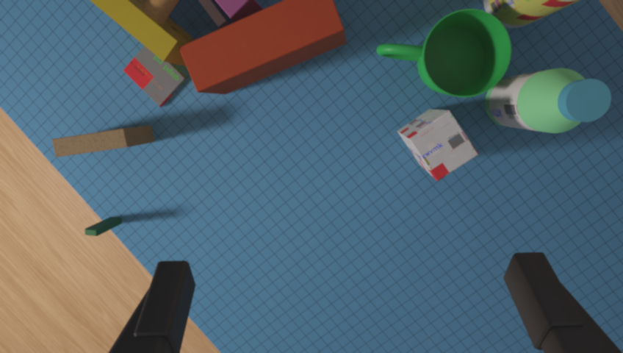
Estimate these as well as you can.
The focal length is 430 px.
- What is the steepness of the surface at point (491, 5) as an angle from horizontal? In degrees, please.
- Approx. 90°.
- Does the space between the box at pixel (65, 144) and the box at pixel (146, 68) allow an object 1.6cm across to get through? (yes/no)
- Yes.
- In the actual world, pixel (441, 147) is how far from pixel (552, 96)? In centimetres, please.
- Approx. 9.0cm.
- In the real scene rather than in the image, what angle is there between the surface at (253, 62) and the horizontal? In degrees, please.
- Approx. 1°.
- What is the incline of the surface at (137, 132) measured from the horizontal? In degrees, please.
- Approx. 90°.
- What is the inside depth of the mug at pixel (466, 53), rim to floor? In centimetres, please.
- Approx. 6.3cm.
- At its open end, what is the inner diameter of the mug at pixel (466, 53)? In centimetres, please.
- Approx. 7.5cm.
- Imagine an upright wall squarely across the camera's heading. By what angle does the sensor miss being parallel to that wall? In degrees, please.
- Approx. 79°.
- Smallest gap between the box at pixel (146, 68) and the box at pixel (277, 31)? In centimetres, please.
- Approx. 3.4cm.
